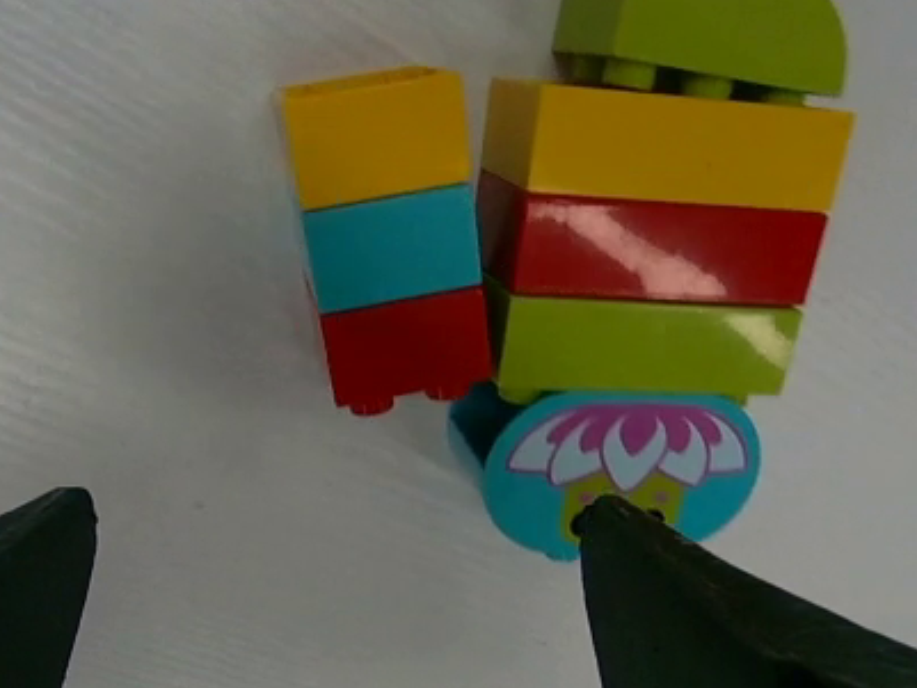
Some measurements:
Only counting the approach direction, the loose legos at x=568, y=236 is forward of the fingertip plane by 5 cm.
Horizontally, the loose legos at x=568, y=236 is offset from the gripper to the right.
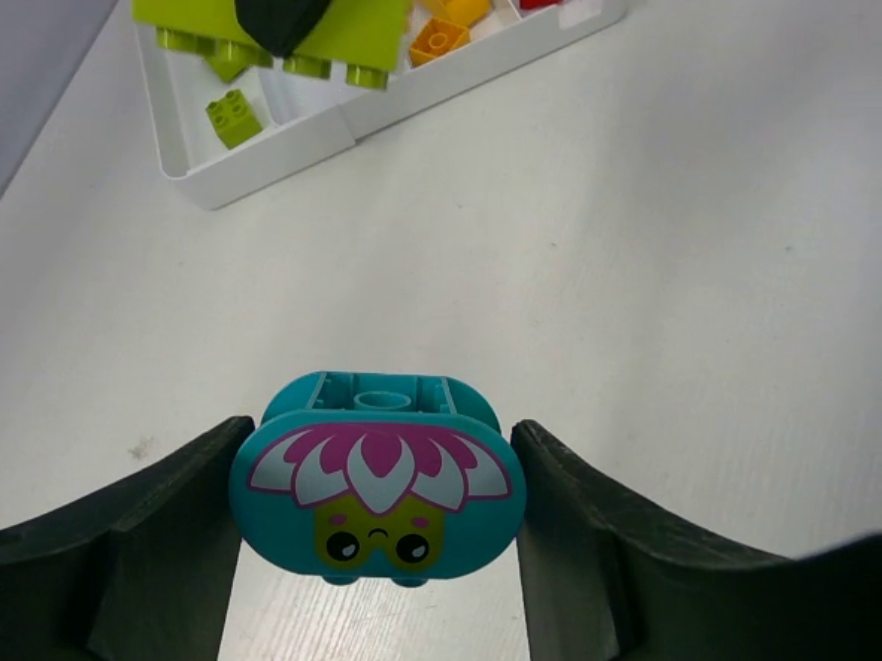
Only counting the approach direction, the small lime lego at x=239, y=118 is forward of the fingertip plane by 34 cm.
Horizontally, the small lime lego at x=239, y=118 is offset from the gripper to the left.
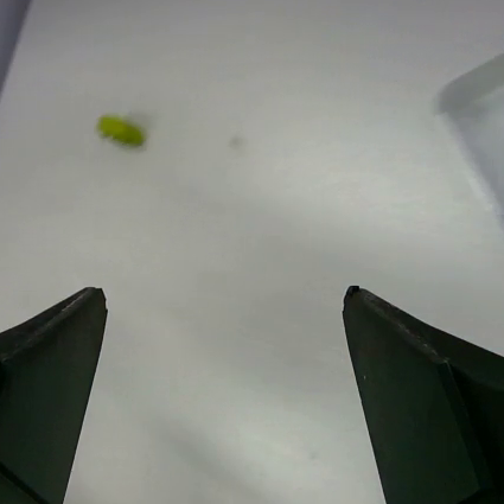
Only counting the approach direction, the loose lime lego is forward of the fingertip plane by 33 cm.
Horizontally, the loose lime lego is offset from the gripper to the left.
